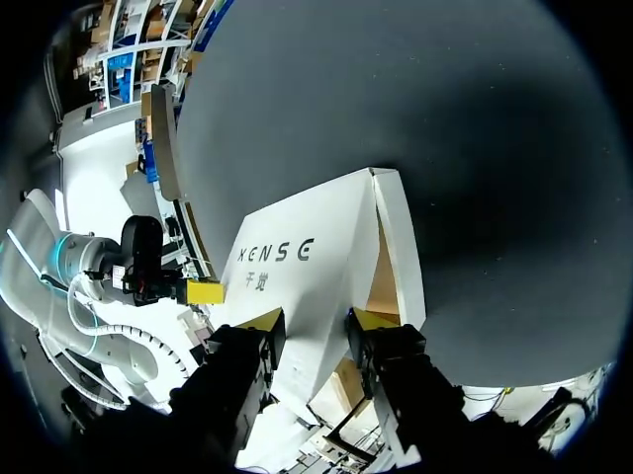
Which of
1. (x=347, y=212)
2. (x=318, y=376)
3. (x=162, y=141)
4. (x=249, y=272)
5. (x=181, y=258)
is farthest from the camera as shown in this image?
(x=162, y=141)

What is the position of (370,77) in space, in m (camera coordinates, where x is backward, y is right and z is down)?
(-0.129, 0.042, -0.131)

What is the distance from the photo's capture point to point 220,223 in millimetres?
456

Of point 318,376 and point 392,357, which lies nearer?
point 392,357

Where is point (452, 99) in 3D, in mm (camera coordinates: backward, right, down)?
(-97, 92, -95)

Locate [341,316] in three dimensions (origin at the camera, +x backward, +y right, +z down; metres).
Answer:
(-0.115, 0.013, 0.046)

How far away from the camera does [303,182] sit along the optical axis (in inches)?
8.83

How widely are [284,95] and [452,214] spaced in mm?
211

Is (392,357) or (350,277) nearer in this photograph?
(392,357)

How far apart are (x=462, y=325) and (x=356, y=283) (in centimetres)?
12.1

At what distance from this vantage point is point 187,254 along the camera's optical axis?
3.800 feet

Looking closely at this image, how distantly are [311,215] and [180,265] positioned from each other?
1.451 meters

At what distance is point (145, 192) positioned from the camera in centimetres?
204.7

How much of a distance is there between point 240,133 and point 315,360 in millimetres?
313

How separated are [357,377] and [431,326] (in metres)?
1.275

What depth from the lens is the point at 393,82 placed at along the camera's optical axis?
4.71 inches

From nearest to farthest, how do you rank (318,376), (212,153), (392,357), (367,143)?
(392,357)
(318,376)
(367,143)
(212,153)

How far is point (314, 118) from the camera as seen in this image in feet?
0.600

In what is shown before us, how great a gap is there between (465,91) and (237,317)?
26.1cm

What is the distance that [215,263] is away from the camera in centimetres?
62.3

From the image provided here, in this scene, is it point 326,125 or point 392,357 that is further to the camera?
point 326,125

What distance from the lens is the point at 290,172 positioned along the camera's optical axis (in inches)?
9.17

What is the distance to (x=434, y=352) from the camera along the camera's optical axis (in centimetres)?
17.2
